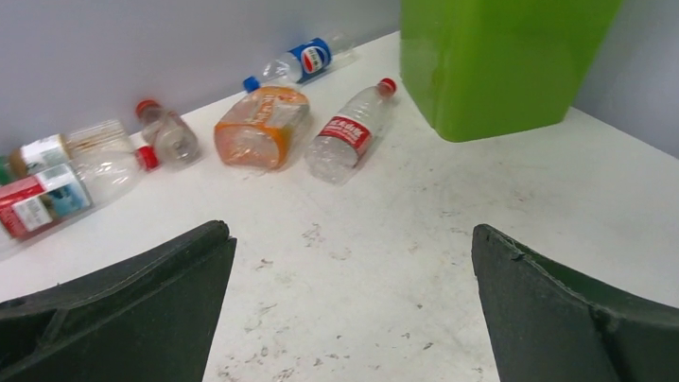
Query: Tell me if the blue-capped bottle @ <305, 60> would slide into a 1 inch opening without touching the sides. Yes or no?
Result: No
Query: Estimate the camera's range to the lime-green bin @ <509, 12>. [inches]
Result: 19.5
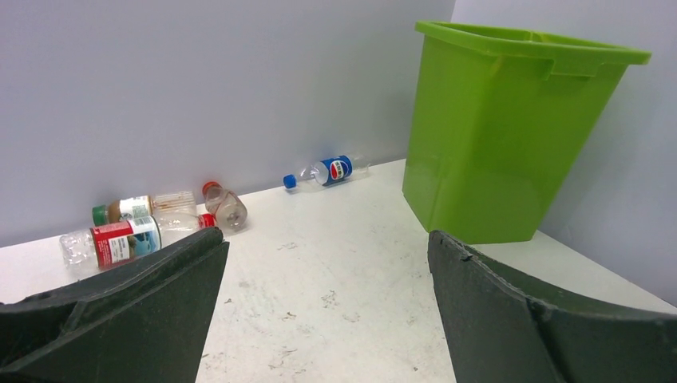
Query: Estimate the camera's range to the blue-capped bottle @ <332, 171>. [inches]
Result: 32.3
